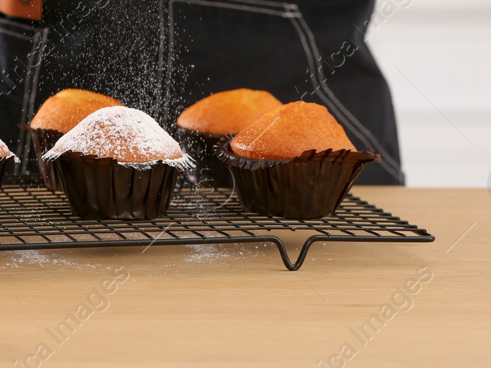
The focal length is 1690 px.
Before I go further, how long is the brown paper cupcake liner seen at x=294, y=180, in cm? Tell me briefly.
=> Around 7.8 centimeters long.
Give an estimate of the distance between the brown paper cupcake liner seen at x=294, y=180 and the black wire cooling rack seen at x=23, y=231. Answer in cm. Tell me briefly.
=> About 14.7 centimeters, straight-line.
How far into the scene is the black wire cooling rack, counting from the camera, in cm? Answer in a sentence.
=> It's about 86.3 centimeters away.
